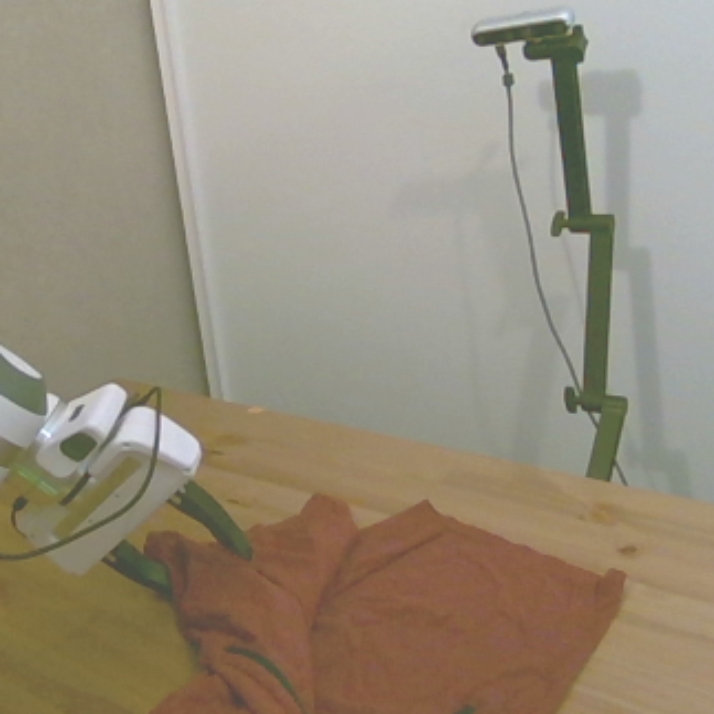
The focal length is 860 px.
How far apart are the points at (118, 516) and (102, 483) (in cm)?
3.6
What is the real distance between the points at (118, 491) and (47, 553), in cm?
11.5
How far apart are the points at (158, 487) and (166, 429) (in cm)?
5.2
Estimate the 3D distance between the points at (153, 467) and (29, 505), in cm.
15.0
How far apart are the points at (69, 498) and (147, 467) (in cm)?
7.7
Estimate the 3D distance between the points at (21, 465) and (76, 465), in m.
0.047
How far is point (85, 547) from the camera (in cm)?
80.3
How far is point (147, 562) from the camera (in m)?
0.819
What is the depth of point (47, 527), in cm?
80.0
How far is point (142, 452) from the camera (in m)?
0.735
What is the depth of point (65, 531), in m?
0.802
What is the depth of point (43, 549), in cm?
81.4
